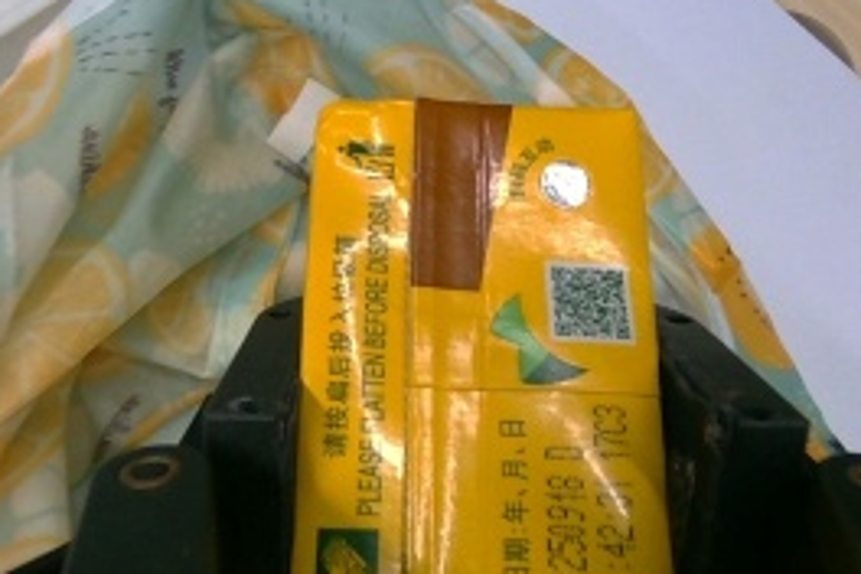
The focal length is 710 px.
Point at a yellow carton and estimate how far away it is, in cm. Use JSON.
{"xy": [484, 539], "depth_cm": 7.6}
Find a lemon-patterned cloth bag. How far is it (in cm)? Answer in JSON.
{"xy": [4, 340], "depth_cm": 15.4}
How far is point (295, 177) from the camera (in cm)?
19.8
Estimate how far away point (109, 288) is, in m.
0.163
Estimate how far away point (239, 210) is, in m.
0.187
